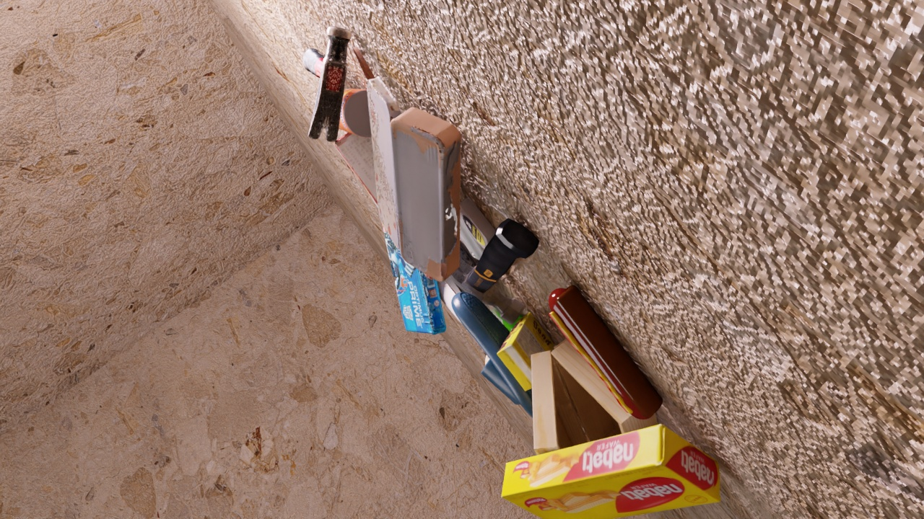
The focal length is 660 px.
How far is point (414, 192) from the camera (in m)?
0.736
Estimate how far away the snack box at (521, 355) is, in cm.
87.5
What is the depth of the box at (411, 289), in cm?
121.5
